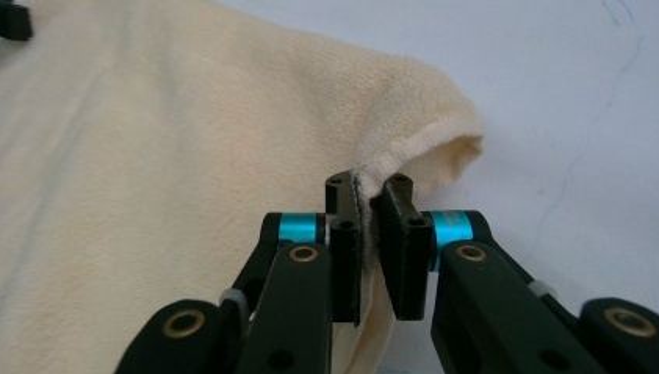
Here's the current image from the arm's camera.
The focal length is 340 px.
how far away is the spot at <399, 329> from the camera in this shot
Measure in inches. Leave out the unit.
3.6
how far away is the spot at <428, 82> from the camera in this shot
Measure in inches. Leave out the unit.
4.4
how far away is the spot at <493, 208> from the camera in this shot
Measure in inches. Leave out the unit.
4.6
how far away is the spot at <196, 269> from the camera in this shot
Measure in inches. Leave out the unit.
5.4
